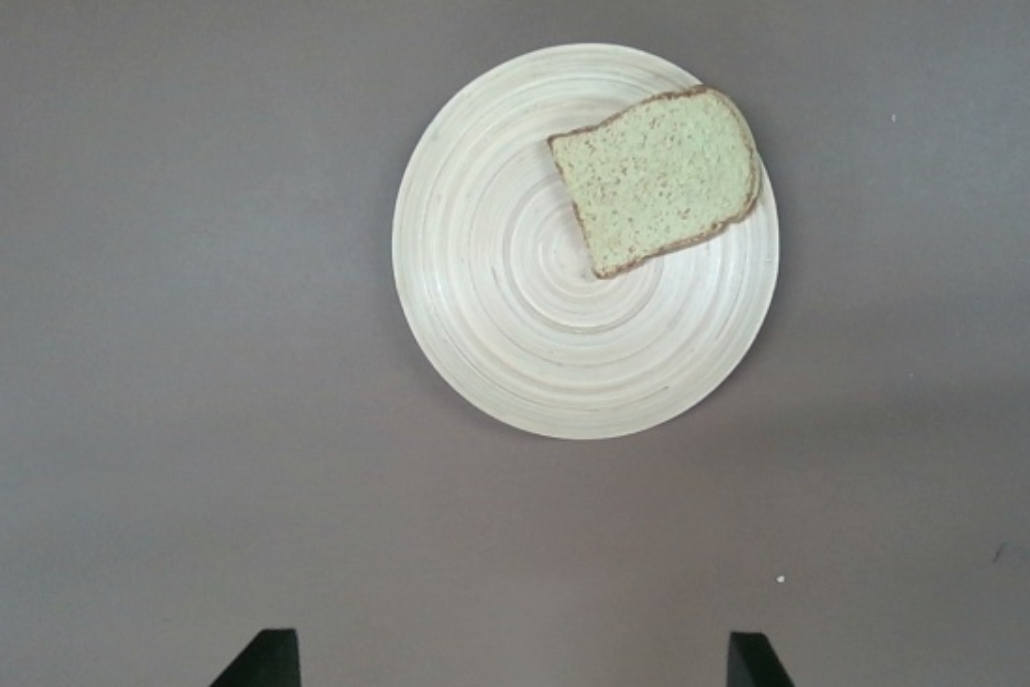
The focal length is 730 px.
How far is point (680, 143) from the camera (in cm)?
53.3
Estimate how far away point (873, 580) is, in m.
0.642
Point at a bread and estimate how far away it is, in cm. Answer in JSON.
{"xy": [661, 177], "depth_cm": 54.6}
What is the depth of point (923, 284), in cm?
59.3
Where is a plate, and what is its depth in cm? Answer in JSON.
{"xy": [516, 299], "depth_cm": 60.1}
